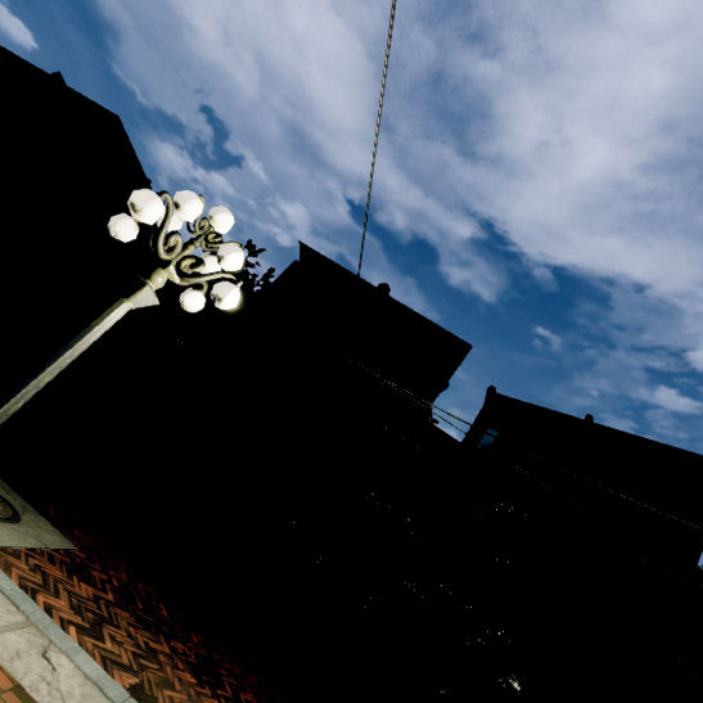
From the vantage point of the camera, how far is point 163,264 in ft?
11.8

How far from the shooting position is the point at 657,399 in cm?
7830

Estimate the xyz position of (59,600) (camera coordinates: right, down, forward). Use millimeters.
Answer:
(-3102, 2656, 4250)

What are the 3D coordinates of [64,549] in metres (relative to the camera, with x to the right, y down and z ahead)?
(-3.92, 2.71, 5.49)

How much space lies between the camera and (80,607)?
443cm

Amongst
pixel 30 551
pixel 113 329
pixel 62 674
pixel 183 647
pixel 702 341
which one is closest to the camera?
pixel 62 674

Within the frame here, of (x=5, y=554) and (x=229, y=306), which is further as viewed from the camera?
(x=5, y=554)

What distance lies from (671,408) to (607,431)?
75035 mm

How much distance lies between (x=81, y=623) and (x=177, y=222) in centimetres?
421

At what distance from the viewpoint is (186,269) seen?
3941 millimetres

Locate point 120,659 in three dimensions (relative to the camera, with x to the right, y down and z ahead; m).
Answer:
(-2.35, 3.14, 4.04)

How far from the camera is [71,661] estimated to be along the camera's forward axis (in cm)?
323

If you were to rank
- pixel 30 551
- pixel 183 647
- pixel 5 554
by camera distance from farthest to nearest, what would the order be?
1. pixel 183 647
2. pixel 30 551
3. pixel 5 554

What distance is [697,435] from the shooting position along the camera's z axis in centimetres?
7382

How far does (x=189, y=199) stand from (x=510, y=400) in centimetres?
2167

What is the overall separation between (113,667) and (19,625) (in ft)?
3.75

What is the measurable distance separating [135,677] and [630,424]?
93.9 m

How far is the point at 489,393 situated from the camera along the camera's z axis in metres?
23.0

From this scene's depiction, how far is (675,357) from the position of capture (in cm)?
7876

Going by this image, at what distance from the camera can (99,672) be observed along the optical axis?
131 inches

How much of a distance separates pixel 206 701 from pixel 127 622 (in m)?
1.33

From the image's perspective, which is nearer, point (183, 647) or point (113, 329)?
point (183, 647)

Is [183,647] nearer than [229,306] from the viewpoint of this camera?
No
